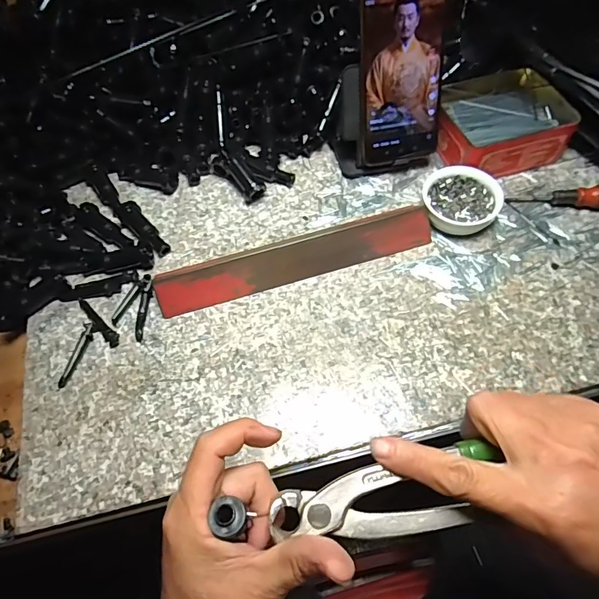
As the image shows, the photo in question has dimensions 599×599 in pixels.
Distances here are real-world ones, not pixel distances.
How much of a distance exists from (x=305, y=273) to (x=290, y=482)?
184mm

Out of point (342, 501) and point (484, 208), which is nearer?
point (342, 501)

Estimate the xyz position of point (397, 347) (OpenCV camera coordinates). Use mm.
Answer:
(83, 41, 379)

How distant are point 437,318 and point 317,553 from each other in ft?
0.826

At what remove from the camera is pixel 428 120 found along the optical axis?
0.452 metres

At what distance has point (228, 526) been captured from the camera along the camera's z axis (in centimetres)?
21.0

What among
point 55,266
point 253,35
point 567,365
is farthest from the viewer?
point 253,35

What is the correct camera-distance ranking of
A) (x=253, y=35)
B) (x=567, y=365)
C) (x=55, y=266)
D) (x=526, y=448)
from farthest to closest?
1. (x=253, y=35)
2. (x=55, y=266)
3. (x=567, y=365)
4. (x=526, y=448)

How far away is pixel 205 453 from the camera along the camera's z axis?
219mm

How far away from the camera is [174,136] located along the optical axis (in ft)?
1.643

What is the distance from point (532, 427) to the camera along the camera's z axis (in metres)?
0.212

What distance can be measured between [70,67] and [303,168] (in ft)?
0.974

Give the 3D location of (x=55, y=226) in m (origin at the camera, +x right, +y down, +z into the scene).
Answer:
(-0.245, -0.073, 0.446)

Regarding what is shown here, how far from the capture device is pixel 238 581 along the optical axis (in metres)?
0.206

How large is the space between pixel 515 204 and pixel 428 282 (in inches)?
5.32

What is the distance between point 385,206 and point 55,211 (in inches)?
13.22

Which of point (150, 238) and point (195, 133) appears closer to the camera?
point (150, 238)

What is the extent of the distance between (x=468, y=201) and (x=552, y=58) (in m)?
0.168

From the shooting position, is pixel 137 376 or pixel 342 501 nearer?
pixel 342 501

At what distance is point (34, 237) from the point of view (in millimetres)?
420

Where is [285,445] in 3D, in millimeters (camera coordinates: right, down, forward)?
(-11, 111, 337)

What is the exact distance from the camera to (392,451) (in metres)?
0.222

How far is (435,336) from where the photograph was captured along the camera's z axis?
0.384 m
